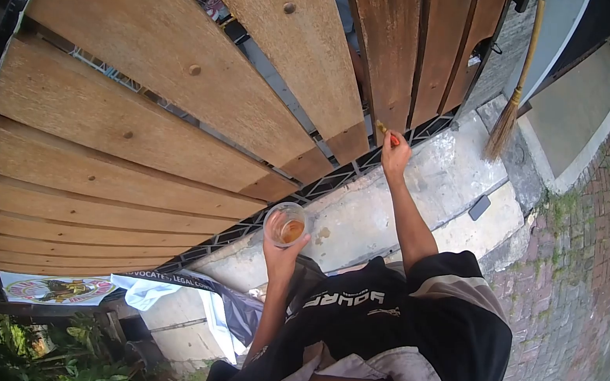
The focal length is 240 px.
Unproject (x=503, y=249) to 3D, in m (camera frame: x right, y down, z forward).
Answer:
(1.269, 0.384, 1.113)

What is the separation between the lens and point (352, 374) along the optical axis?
161mm

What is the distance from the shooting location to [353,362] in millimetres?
162

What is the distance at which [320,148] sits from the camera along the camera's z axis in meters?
0.768

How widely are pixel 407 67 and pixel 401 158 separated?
9.07 inches

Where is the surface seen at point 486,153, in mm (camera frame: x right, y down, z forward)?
(1102, -225, 1148)

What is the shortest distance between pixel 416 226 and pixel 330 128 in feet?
1.143

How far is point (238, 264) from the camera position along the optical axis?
148.2 cm

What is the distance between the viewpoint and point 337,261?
1.353m

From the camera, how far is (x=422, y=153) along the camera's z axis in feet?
4.153

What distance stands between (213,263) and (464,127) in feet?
6.176

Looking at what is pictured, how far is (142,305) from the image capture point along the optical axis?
4.284ft

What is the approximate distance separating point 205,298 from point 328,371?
1638 millimetres

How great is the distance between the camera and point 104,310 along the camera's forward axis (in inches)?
75.52

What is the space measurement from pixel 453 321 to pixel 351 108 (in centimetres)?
53.8

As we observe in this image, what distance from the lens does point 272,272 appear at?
1.491 feet

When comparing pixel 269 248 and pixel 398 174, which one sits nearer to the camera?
pixel 269 248

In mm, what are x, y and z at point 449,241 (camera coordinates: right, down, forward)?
(841, 297, 1198)

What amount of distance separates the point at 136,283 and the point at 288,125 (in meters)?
1.397
